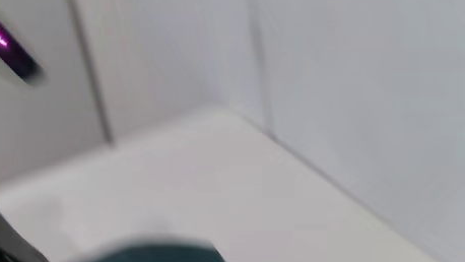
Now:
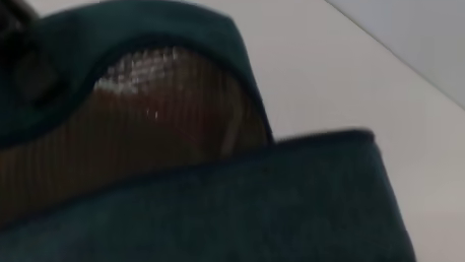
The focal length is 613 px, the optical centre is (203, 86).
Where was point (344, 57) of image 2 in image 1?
[332, 224]
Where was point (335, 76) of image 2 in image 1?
[327, 245]
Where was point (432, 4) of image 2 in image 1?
[400, 176]
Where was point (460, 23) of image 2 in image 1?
[428, 194]
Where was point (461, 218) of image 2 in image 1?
out of view
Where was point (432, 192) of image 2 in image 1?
out of view
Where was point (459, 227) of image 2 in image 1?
out of view
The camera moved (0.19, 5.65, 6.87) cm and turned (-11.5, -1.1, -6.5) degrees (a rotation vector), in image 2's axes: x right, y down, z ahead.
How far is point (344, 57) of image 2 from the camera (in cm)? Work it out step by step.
In image 1: (332, 224)
Lens distortion: small
Without the rotation = (332, 224) rotated by (11.5, 1.1, 6.5) degrees = (332, 113)
Shift in y = 113 - 57 = 56 px
Pixels from centre = 113 - 86 = 27 px
Depth = (focal length * move down - pixels from centre * move ahead) / shift = (613 * 5.65 - 27 * 6.87) / 56 = (3463.45 - 185.49) / 56 = 3277.96 / 56 = 58.5 cm
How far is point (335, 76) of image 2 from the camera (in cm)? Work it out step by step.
In image 1: (327, 245)
Lens distortion: small
Without the rotation = (327, 245) rotated by (11.5, 1.1, 6.5) degrees = (324, 132)
Shift in y = 132 - 76 = 56 px
Pixels from centre = 132 - 86 = 46 px
Depth = (focal length * move down - pixels from centre * move ahead) / shift = (613 * 5.65 - 46 * 6.87) / 56 = (3463.45 - 316.02) / 56 = 3147.43 / 56 = 56.2 cm
